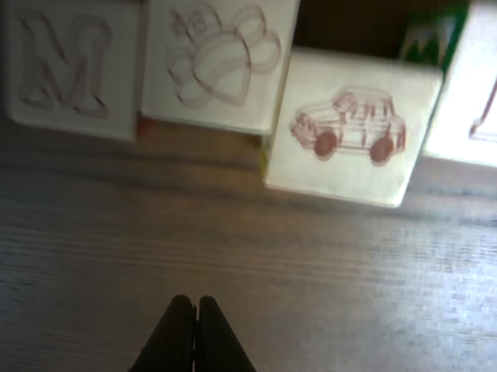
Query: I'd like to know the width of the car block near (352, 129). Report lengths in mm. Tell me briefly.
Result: 31 mm
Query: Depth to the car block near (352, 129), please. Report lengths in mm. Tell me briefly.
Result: Approximately 81 mm.
